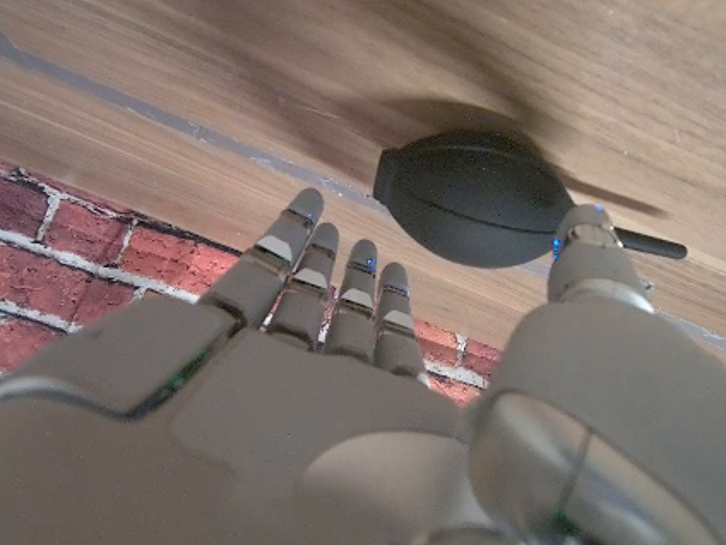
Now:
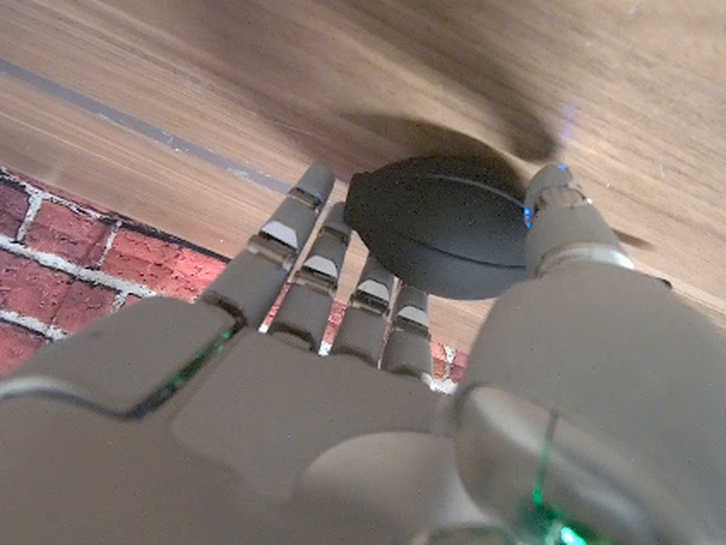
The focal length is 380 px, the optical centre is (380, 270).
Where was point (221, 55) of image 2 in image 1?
[255, 42]
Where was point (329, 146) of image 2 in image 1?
[354, 129]
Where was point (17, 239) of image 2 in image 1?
[38, 239]
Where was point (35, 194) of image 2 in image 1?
[53, 195]
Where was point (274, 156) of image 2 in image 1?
[298, 142]
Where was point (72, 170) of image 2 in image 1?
[92, 168]
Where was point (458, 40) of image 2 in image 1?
[485, 14]
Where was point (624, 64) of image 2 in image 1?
[643, 30]
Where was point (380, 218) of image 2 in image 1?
[408, 189]
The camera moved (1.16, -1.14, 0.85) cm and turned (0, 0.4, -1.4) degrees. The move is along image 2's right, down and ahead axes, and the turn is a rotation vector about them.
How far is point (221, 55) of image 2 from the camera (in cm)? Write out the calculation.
Match in image 1: (255, 42)
Lens distortion: small, but non-square pixels can throw off triangulation
Depth ≈ 15.2 cm
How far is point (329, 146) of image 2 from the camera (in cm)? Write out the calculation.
Match in image 1: (354, 129)
Lens distortion: small, but non-square pixels can throw off triangulation
Depth ≈ 18.5 cm
